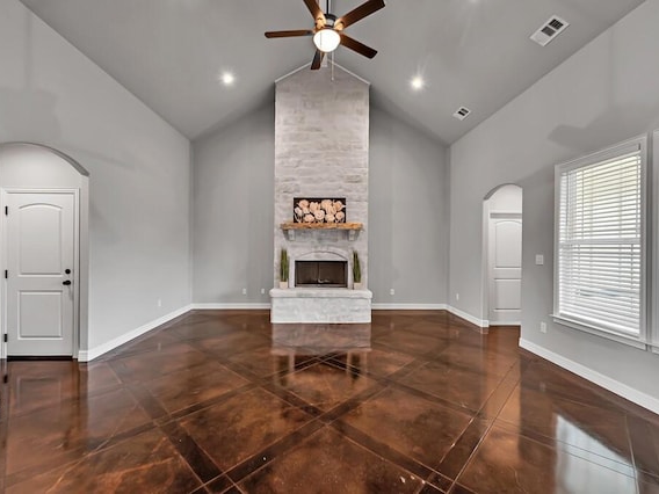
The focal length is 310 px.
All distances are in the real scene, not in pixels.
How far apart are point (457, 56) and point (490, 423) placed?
4327 millimetres

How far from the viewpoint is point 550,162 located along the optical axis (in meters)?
3.87

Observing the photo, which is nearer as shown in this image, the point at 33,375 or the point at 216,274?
the point at 33,375

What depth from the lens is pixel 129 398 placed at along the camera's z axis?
2.74 m

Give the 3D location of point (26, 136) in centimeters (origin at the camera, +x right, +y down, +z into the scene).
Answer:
(-282, -103, 283)

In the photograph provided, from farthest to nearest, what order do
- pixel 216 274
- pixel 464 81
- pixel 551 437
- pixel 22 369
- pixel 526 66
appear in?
pixel 216 274, pixel 464 81, pixel 526 66, pixel 22 369, pixel 551 437

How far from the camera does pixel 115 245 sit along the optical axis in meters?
4.04

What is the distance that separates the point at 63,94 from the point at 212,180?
3.35 m

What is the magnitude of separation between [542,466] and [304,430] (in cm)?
153

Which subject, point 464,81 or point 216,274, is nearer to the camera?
point 464,81

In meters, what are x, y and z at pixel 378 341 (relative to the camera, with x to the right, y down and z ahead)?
(0.70, 1.35, 4.53)

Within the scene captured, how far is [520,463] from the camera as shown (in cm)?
202

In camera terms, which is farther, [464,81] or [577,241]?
[464,81]

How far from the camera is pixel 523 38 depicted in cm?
361

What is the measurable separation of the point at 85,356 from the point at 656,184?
5.92 m

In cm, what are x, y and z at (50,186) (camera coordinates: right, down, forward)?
(-334, -73, 366)

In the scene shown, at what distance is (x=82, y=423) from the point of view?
2.33 m

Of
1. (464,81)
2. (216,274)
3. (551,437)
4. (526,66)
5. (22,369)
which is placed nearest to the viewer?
(551,437)

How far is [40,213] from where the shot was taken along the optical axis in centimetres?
366

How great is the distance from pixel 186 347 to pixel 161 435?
2076 mm

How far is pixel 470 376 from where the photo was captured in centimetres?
337

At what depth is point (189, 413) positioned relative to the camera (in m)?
2.51

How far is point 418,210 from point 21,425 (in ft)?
21.1
